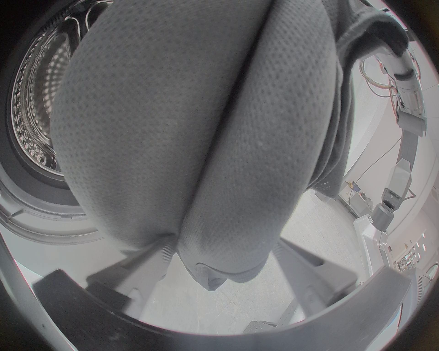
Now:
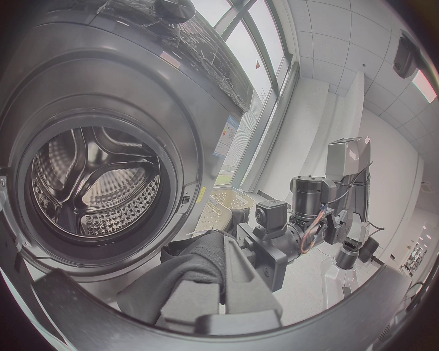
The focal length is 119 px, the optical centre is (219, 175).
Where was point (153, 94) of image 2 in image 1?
out of view
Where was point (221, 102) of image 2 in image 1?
out of view
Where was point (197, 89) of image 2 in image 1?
out of view
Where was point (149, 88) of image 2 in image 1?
out of view
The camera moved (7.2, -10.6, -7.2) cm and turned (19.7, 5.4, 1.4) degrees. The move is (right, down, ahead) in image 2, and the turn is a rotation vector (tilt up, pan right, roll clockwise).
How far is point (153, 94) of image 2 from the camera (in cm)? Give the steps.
Same point in image 1: out of view, so can't triangulate
Depth ≈ 13.6 cm
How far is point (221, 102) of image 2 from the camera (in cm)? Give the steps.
Same point in image 1: out of view, so can't triangulate
Depth ≈ 23.2 cm
